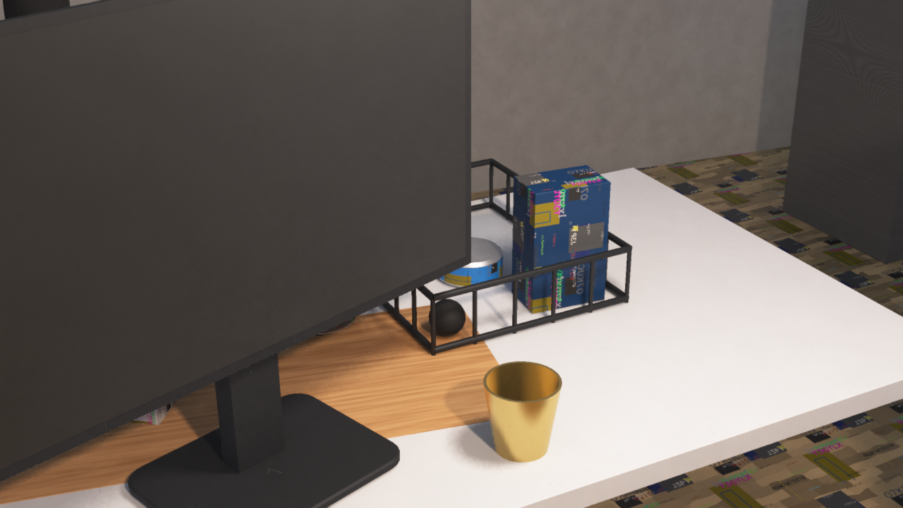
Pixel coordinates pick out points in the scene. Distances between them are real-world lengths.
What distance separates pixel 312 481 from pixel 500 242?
58.3 cm

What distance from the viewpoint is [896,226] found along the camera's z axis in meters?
3.438

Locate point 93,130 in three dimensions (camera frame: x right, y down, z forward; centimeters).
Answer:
(-26.7, -9.2, 88.8)

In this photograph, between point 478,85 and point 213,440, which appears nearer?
point 213,440

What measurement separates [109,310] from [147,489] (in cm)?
23.1

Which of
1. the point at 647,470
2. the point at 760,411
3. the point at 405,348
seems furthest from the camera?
the point at 405,348

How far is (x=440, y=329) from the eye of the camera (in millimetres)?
1357

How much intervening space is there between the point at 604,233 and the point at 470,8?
379mm

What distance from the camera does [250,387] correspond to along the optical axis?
1.098 metres

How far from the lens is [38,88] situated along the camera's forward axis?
0.846m

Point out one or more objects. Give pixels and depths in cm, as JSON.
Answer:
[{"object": "box", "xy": [559, 234], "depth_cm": 139.1}]

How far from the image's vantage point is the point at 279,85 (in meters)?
1.004

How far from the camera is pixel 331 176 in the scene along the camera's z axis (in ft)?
3.542

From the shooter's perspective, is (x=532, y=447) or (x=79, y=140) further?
(x=532, y=447)

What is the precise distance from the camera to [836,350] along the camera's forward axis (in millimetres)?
1342

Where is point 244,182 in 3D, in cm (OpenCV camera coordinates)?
(-17.5, -6.1, 100.8)

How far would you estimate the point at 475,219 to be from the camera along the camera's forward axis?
1.678 meters

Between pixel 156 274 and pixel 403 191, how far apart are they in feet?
0.914
